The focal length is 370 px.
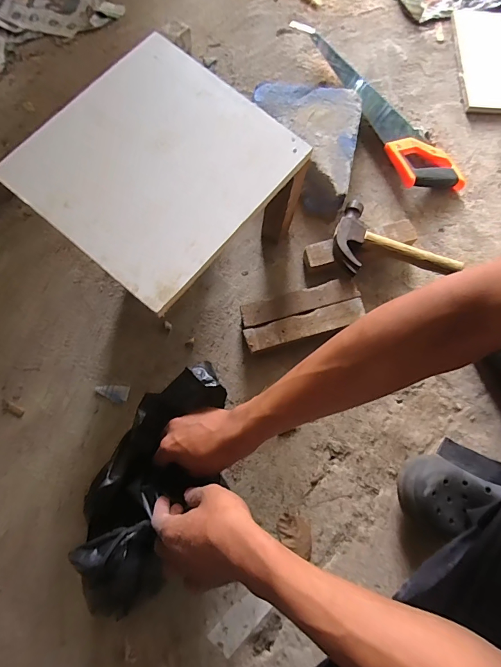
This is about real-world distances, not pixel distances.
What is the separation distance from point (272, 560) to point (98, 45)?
3.299 feet

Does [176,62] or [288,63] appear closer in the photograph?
[176,62]

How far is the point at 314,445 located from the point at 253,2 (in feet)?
3.188

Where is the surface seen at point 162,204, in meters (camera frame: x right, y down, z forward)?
(-0.109, -0.161, 0.459)

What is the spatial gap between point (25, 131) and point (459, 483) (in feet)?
3.217

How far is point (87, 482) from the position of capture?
56.4cm

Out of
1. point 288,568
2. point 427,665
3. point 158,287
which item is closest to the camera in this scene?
point 427,665

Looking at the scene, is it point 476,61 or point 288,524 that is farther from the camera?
point 476,61

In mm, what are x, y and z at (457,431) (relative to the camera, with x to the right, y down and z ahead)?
(334, 158, 585)

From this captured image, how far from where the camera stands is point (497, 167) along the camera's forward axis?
2.353 ft

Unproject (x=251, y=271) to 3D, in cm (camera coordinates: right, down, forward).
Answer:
(0.3, -11.2, 65.7)

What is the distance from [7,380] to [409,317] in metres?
0.614

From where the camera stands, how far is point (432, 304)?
27.2 centimetres

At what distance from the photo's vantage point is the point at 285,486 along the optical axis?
0.563m

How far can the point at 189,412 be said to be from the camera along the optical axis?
0.441 m

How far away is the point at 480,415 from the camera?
0.588 m

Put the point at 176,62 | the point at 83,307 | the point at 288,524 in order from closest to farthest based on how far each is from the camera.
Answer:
the point at 176,62, the point at 288,524, the point at 83,307

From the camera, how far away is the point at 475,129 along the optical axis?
741 millimetres

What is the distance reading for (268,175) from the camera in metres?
0.476

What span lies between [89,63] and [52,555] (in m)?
0.926

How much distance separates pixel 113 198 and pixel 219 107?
0.602 ft

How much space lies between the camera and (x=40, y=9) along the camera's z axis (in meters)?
0.810
